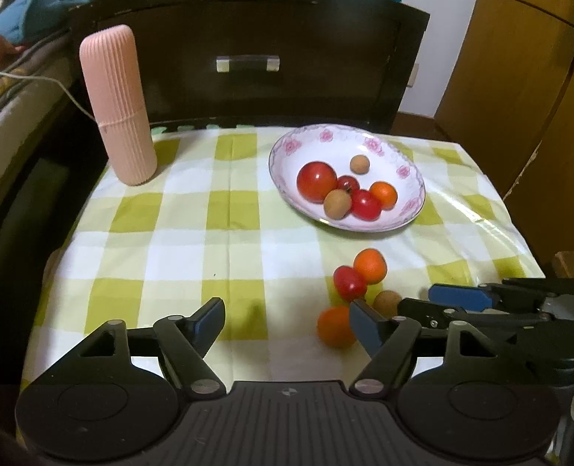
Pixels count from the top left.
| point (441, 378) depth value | 6 centimeters |
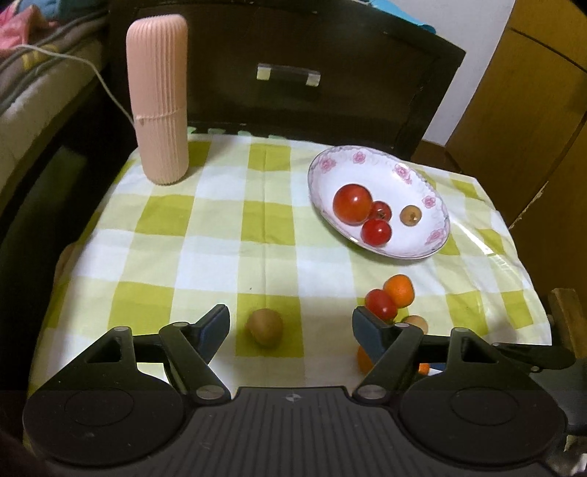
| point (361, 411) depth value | 5 centimeters |
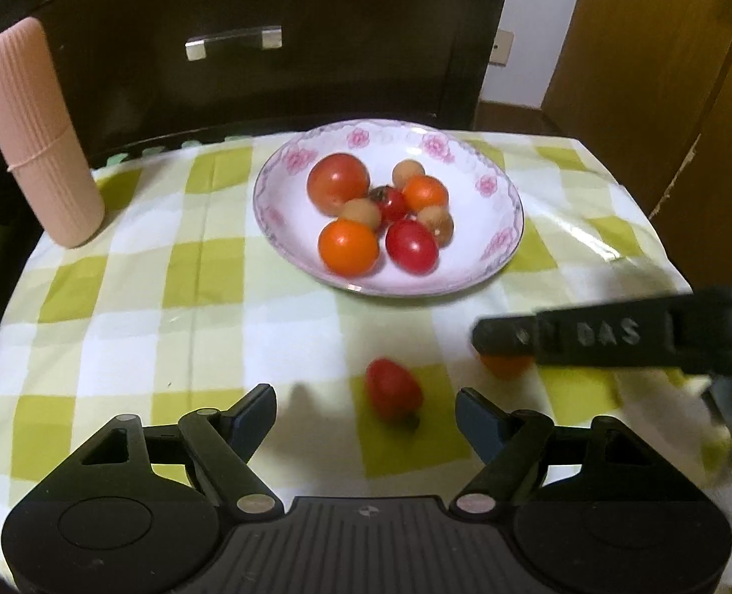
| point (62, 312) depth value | 20 centimeters |
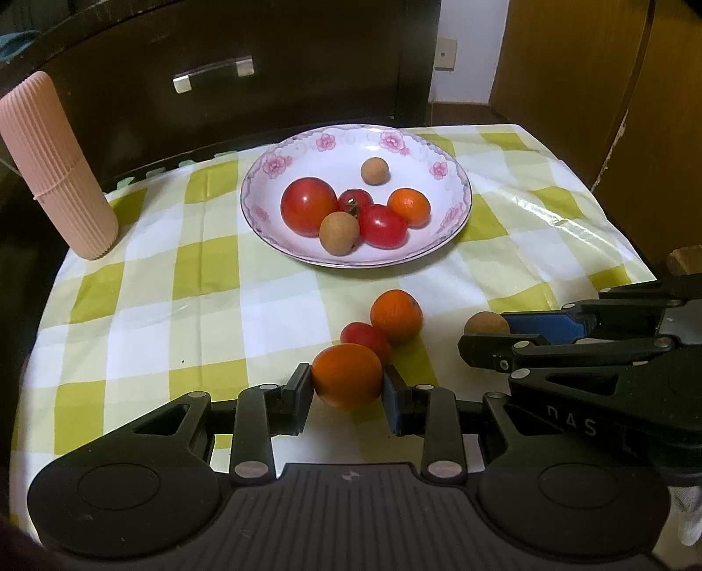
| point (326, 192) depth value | 23 centimeters |
